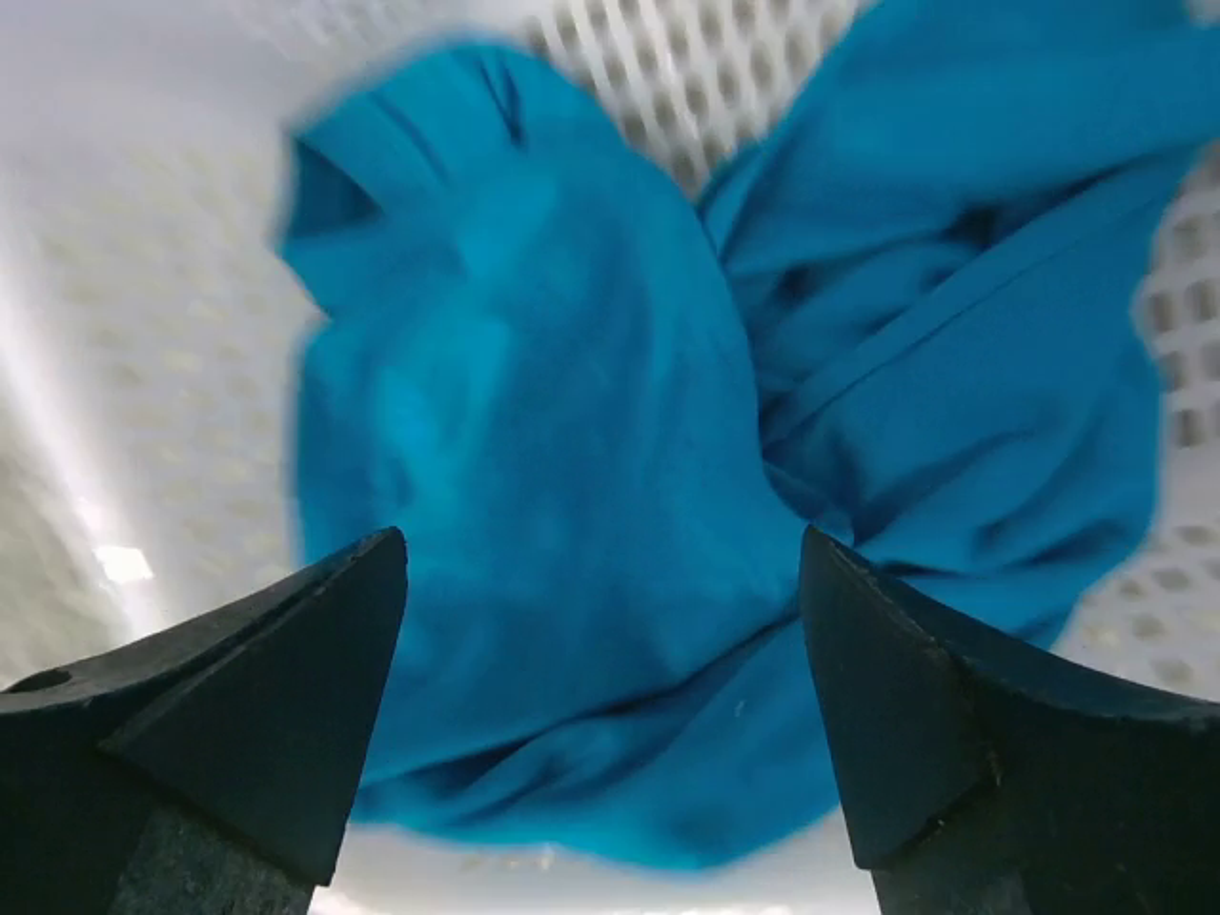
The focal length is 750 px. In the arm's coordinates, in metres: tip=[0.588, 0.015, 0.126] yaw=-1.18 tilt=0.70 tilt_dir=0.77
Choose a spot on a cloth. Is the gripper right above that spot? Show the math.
Cloth: at (603, 389)
Spot straight below the gripper: (656, 489)
Gap right in the picture ≈ -0.015 m
Gap up in the picture ≈ 0.024 m
Picture right, in the arm's axes = (cos(yaw), sin(yaw)) = (cos(-1.18), sin(-1.18)) = (0.381, -0.925)
Picture up, in the arm's axes = (-sin(yaw), cos(yaw)) = (0.925, 0.381)
Move = gap right * picture right + gap up * picture up = -0.015 * (0.381, -0.925) + 0.024 * (0.925, 0.381) = (0.016, 0.023) m
Target = tip + move = (0.588, 0.015) + (0.016, 0.023) = (0.604, 0.038) m
Distance to move = sqrt(0.016^2 + 0.023^2) = 0.028 m
Lined up (within 0.02 m)? 0.028 >= 0.02, so no
